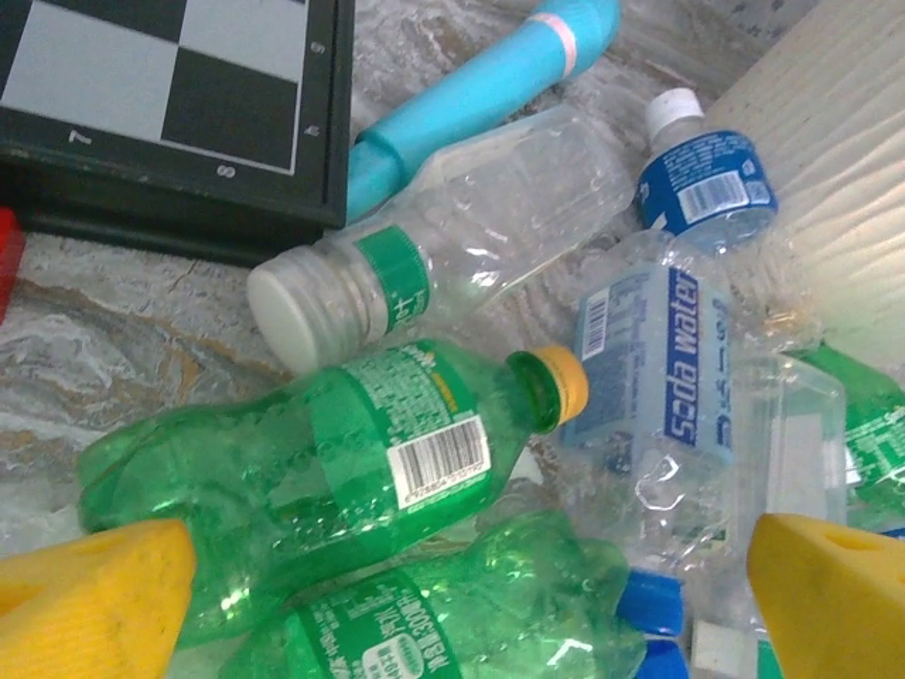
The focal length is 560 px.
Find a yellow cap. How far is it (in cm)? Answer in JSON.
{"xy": [560, 361], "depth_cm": 20.6}
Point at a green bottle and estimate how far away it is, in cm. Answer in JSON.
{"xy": [300, 487], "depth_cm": 13.7}
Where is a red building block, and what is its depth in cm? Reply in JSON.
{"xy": [10, 234], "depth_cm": 16.6}
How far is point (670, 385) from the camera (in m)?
0.211
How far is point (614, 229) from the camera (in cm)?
31.4
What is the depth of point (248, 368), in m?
0.198
